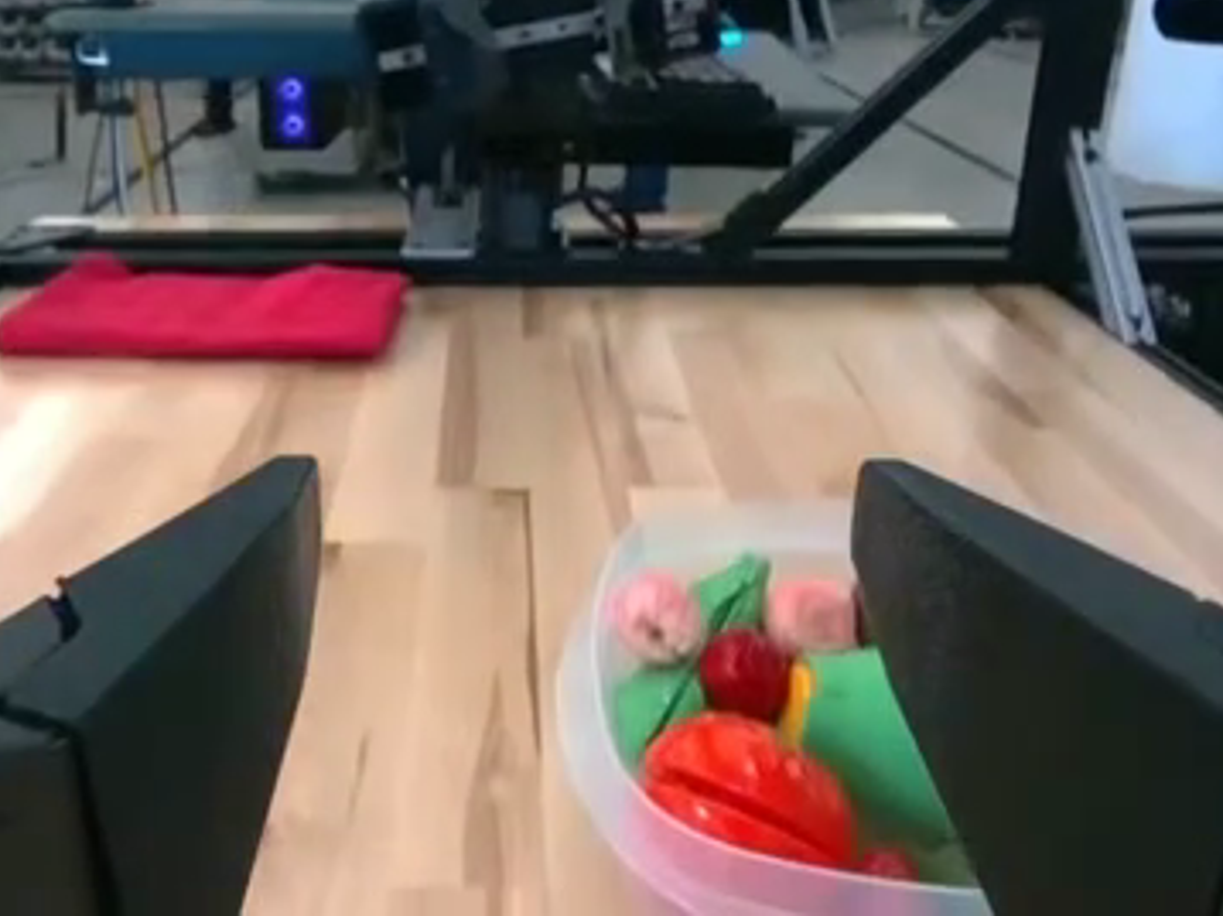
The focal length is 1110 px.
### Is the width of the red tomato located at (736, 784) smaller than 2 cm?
no

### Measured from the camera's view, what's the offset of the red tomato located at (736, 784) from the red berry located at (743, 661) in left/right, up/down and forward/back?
1.4 cm to the left / 1.4 cm down / 5.5 cm back

